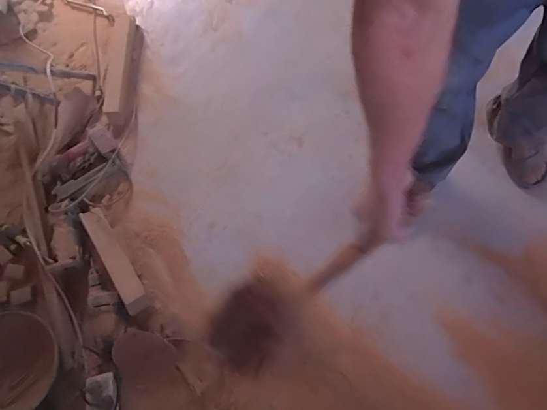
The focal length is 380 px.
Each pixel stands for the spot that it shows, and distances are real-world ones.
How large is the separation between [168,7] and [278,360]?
1280mm

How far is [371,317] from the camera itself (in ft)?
3.327

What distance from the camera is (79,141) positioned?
47.89 inches

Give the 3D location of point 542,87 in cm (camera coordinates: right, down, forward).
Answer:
(54.7, -23.9, 77.4)

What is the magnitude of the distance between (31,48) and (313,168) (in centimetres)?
111.7

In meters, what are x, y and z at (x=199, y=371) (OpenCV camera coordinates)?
(-0.192, 0.432, 0.987)

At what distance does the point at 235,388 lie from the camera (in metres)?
0.985

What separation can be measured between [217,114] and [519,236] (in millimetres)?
1005

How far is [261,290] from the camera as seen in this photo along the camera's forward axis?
100.4cm

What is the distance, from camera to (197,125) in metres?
1.262

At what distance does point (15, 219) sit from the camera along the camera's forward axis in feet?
3.909

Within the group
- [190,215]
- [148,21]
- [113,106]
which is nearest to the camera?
[190,215]

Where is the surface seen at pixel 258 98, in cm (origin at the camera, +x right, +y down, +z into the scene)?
(-5.2, -35.6, 127.9)

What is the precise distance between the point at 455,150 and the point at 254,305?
0.649 meters

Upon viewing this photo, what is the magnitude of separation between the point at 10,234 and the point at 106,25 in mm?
829

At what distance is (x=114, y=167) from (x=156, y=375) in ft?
2.061

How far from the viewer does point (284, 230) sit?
106.5cm

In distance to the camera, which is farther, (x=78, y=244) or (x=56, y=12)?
(x=56, y=12)

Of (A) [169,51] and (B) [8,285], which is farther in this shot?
(A) [169,51]

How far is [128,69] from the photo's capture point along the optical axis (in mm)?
1348

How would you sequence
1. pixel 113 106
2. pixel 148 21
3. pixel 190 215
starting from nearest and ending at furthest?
pixel 190 215 < pixel 113 106 < pixel 148 21

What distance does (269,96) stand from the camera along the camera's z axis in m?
1.278

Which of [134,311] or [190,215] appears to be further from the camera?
[190,215]
